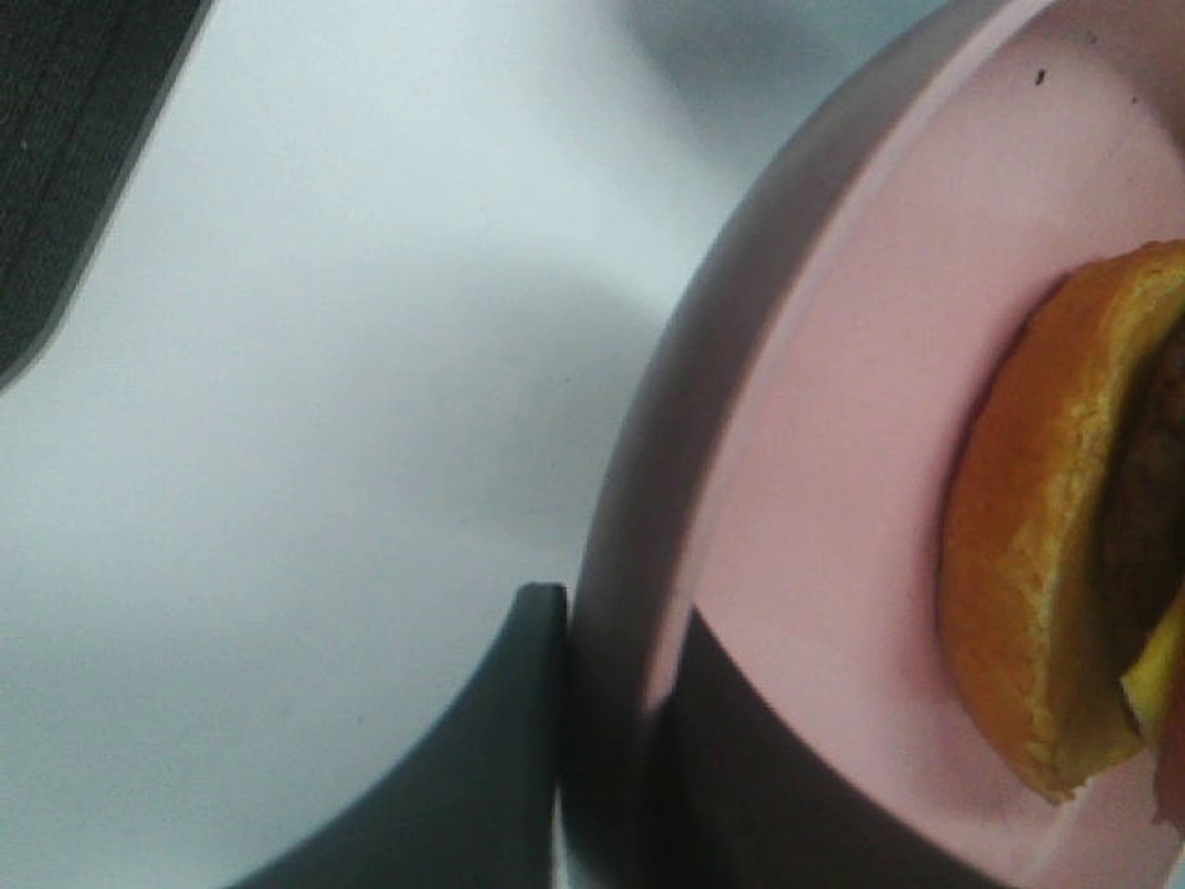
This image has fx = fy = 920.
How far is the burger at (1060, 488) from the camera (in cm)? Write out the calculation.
Actual size ≈ 9.2 cm
Edges: (1060, 284), (1060, 802)
Size in pixels = 802 − 284 = 518 px
Distance = focal length × actual size ÷ size in pixels = 920 × 9.2 ÷ 518 = 16.3 cm
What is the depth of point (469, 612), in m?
0.302
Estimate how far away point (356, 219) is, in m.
0.260
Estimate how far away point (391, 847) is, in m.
0.063
